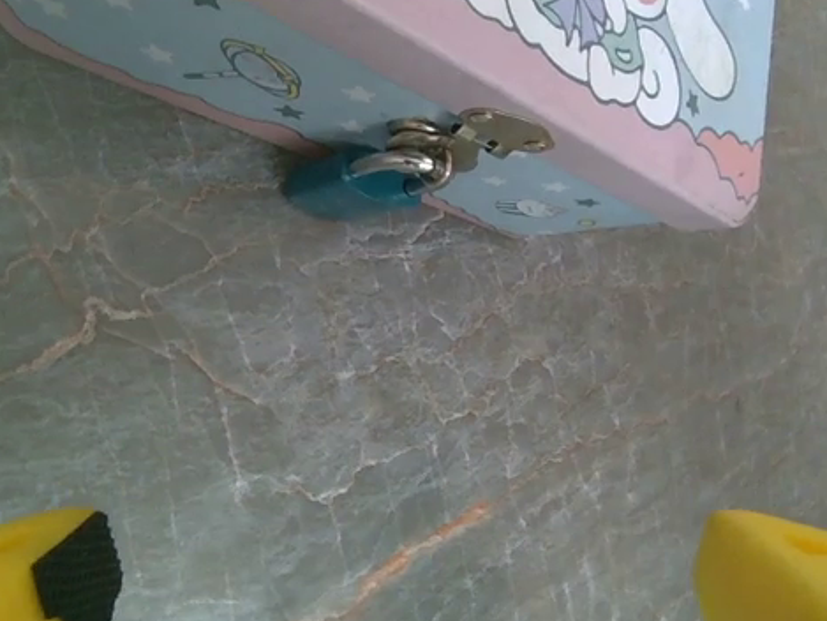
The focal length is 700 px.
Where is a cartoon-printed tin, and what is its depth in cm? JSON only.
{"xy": [330, 2], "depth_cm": 9.9}
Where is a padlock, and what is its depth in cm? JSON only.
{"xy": [358, 182], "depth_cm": 15.9}
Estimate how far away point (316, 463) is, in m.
0.179
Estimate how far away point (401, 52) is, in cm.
11.1
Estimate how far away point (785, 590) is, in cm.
6.8
